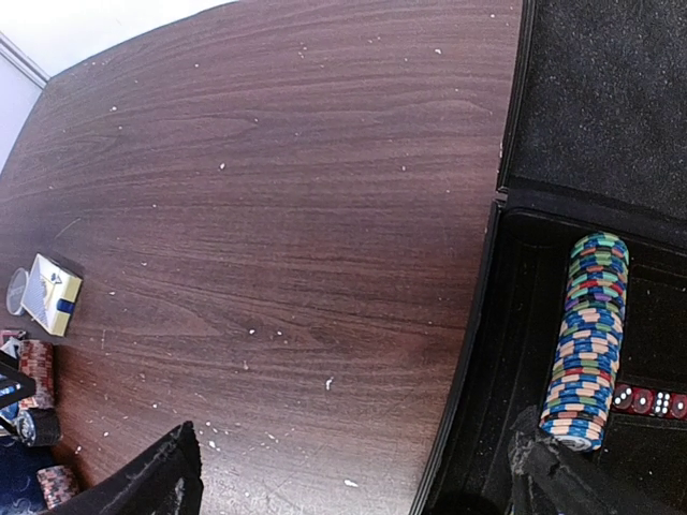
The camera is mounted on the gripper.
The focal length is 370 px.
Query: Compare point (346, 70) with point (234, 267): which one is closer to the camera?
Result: Point (234, 267).
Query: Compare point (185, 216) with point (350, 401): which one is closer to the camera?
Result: Point (350, 401).
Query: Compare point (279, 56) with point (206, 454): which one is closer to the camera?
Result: Point (206, 454).
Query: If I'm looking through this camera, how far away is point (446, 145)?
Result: Approximately 262 millimetres.
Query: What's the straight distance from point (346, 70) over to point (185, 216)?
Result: Approximately 198 millimetres.
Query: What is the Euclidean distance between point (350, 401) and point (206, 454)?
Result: Approximately 118 millimetres.
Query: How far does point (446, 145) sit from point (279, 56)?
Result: Approximately 208 millimetres.
